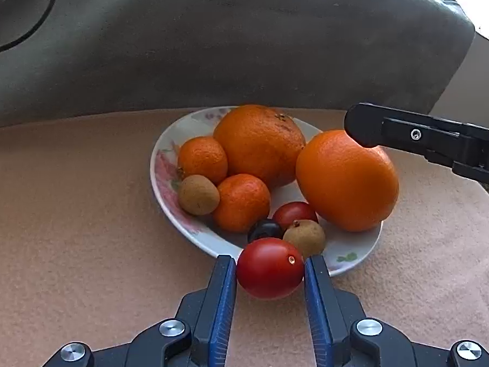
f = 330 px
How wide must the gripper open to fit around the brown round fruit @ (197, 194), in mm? 26 mm
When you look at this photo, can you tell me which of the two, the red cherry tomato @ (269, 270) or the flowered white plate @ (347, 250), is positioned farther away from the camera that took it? The flowered white plate
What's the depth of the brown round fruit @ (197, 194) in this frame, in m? 0.196 m
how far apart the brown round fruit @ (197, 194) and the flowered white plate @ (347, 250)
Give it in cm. 10.7 cm
